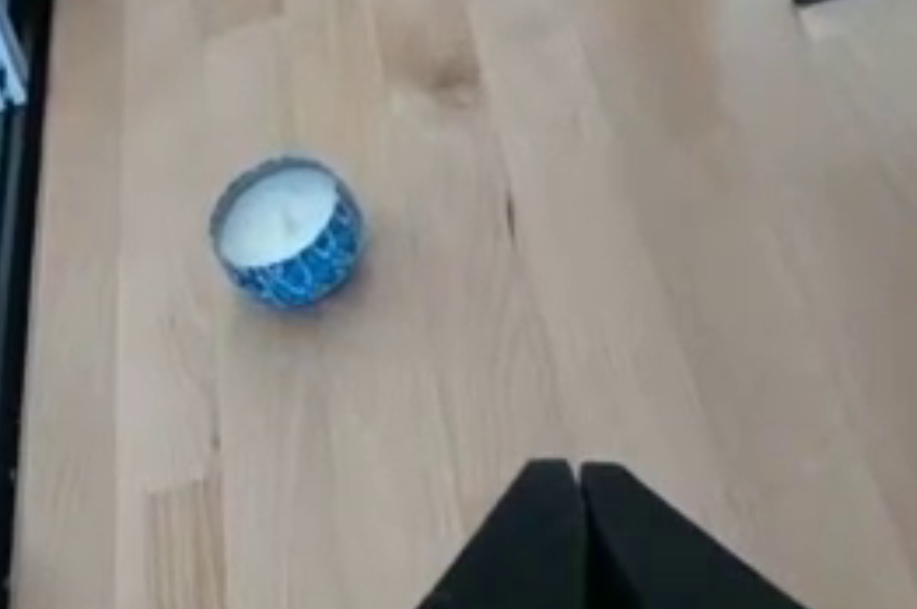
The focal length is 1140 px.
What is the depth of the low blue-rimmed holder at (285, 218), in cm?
46.7
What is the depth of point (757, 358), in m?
0.41
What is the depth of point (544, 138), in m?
0.50
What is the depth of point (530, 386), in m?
0.44
